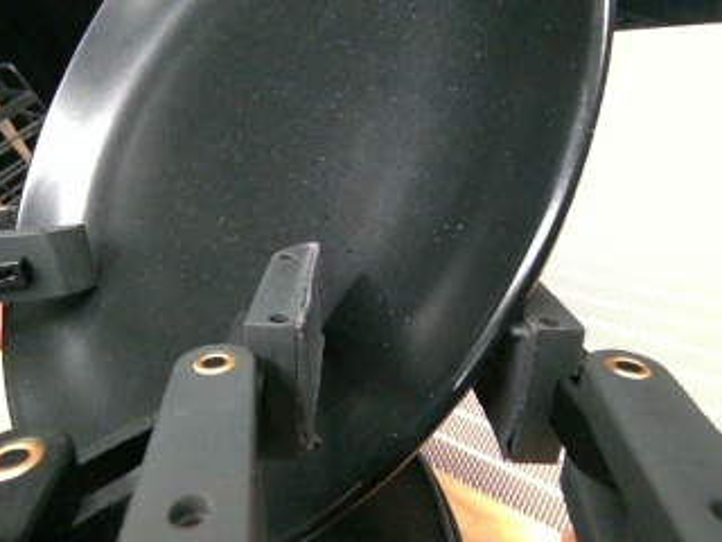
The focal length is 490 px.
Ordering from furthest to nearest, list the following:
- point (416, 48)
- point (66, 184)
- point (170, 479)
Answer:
point (66, 184) > point (416, 48) > point (170, 479)

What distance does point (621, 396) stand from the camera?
65 millimetres

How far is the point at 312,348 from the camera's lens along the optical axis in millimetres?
84

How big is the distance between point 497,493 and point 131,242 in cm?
16.1

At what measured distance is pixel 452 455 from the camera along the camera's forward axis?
19.4 centimetres

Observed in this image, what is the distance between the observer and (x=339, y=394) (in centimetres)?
9.2

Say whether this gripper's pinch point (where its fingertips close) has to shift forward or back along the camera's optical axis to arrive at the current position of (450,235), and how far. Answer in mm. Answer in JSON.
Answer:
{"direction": "back", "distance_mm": 23}

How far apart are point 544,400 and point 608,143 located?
10.92 inches

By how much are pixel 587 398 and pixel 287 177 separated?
0.100m

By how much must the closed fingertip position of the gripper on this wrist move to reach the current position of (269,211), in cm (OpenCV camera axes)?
(-3.3, -2.4, 2.9)

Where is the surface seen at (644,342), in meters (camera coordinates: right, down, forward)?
(0.116, 0.029, 0.202)

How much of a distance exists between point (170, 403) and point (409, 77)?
0.089 meters

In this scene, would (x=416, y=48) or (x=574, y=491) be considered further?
(x=416, y=48)

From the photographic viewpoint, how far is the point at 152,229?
0.173 meters

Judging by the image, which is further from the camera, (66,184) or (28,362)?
(66,184)

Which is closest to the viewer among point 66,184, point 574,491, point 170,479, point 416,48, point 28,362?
point 170,479

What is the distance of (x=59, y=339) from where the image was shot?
0.551 feet

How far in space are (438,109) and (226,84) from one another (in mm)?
105

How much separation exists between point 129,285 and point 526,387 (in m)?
0.140

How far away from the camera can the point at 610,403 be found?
0.208ft

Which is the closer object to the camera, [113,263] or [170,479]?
[170,479]

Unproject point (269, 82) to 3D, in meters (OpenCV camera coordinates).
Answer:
(-0.031, -0.064, 0.164)

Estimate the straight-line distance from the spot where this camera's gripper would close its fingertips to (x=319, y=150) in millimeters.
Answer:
48

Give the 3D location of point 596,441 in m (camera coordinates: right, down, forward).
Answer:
(0.031, 0.022, 0.064)

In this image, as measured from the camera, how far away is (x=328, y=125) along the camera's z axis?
13.5 cm

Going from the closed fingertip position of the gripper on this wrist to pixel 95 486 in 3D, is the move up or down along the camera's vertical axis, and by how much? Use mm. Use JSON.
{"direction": "down", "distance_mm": 22}

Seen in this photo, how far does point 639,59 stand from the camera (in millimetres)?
363
